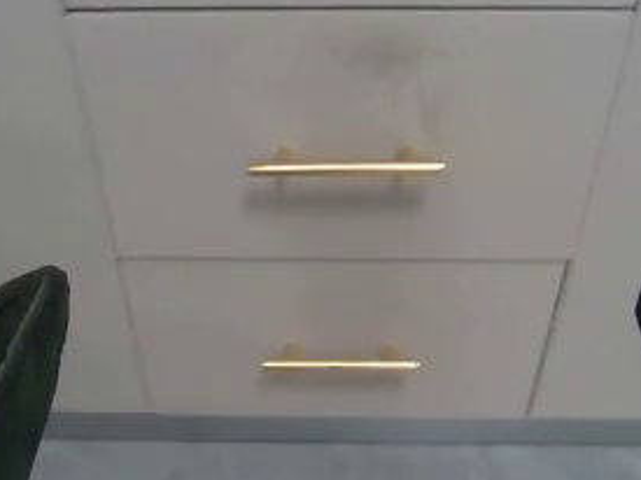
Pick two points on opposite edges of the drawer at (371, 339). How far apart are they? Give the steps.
Physical span ~ 42.2 cm
Edges: (138, 339), (544, 339)
Apparent span = 544 - 138 = 406 px
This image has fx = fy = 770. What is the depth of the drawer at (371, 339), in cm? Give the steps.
Depth = focal length * physical span / apparent span = 770 * 42.2 / 406 = 80.0 cm
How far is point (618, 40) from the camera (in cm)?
57.0
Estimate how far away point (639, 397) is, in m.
0.862
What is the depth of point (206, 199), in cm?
67.0
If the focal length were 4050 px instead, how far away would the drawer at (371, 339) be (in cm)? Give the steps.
Depth = focal length * physical span / apparent span = 4050 * 42.2 / 406 = 421.0 cm
